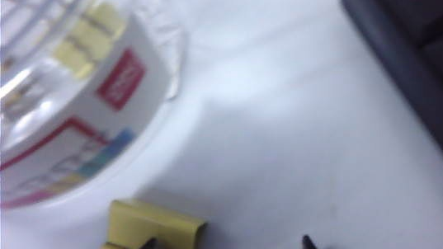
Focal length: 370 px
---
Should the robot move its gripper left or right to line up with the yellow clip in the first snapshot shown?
left
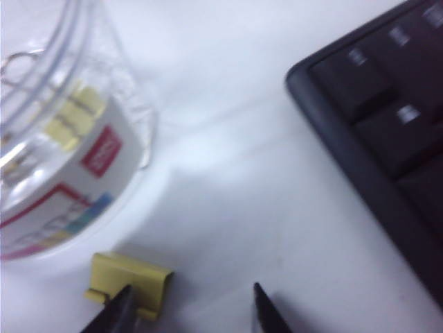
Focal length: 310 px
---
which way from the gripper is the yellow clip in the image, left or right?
left
